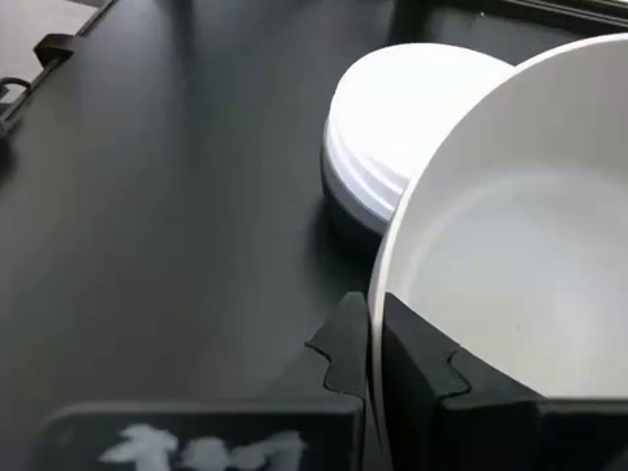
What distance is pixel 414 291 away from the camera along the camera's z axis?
5.24 inches

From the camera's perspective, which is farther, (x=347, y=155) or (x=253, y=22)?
(x=253, y=22)

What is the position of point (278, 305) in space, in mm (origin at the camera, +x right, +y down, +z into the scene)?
(-27, 53, 325)

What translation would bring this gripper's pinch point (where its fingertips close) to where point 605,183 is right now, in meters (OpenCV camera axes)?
(0.087, -0.037, 0.034)

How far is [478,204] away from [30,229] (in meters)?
0.344

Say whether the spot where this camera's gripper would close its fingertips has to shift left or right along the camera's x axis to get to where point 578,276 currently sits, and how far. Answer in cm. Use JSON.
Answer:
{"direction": "right", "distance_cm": 7.8}

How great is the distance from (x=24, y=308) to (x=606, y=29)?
756mm

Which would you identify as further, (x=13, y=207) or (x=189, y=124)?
(x=189, y=124)

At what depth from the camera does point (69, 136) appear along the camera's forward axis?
396mm

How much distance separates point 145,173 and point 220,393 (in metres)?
0.206

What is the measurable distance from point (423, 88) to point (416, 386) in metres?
0.276

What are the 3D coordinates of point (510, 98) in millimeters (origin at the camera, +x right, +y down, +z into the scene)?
(54, -38, 115)

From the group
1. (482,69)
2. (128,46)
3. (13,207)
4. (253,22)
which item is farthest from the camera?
(253,22)

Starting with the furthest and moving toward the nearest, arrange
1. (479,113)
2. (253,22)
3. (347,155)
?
(253,22) → (347,155) → (479,113)

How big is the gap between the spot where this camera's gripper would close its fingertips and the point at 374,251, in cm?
20.7

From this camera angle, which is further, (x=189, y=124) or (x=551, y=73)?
(x=189, y=124)

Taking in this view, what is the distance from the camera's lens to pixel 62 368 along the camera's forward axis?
288 mm

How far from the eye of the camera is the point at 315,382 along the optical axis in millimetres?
62

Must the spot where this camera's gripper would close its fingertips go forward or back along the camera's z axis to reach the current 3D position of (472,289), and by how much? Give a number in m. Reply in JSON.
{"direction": "forward", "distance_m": 0.029}

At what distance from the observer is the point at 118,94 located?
1.414 ft

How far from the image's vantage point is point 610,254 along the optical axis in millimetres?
145

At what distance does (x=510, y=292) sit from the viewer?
0.141m

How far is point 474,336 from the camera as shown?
5.37 inches

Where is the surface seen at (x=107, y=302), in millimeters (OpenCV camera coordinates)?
(-151, 49, 315)

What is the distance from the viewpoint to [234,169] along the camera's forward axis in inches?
15.50

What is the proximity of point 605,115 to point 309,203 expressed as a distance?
0.878 feet

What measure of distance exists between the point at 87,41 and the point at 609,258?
0.529 metres
